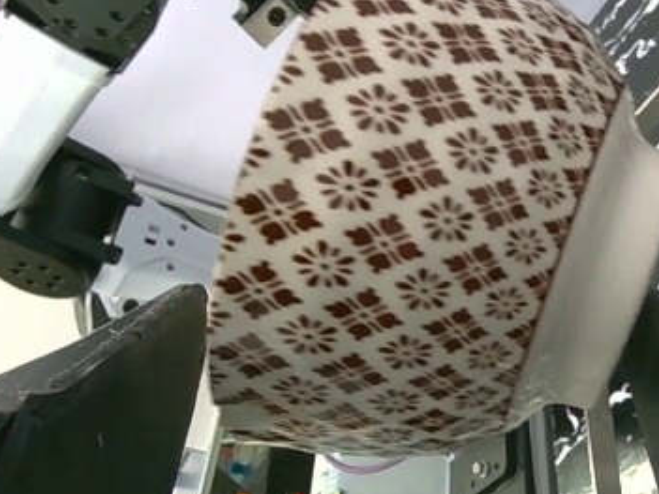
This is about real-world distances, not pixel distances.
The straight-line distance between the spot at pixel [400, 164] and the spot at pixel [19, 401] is 0.056m.
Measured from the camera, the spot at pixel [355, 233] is 0.105m away.
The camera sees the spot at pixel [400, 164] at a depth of 0.104m.
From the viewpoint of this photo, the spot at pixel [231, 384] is 0.122m away.
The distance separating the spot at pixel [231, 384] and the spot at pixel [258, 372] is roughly 0.006m.
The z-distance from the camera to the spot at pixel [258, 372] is 0.119m.
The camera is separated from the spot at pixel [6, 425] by 0.085m.
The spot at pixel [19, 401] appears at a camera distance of 0.092m.
